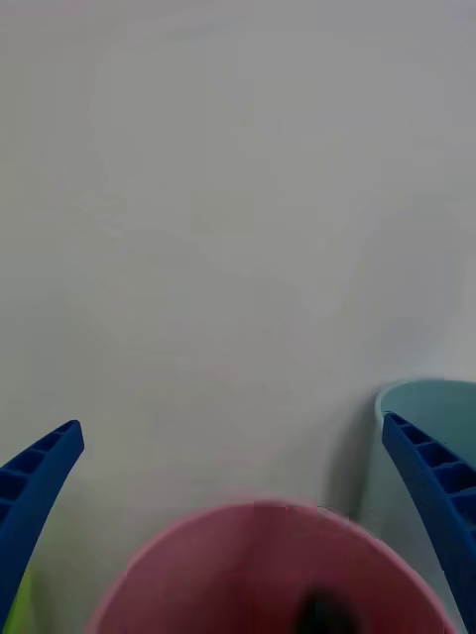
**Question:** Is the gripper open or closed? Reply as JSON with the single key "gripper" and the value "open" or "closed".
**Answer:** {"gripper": "open"}

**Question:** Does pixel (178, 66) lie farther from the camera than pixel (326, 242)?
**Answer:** no

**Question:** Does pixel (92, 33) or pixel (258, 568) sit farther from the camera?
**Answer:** pixel (258, 568)

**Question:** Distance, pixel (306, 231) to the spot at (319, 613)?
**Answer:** 25.4 cm

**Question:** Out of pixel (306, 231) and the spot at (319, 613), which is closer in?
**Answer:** the spot at (319, 613)

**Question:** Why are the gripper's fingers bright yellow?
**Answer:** They aren't yellow; the gripper's fingers are dark blue.

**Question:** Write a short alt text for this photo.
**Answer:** A wrist-camera view of a pink, round-rimmed object and a pale blue one between blue gripper fingers, against a plain pale surface.

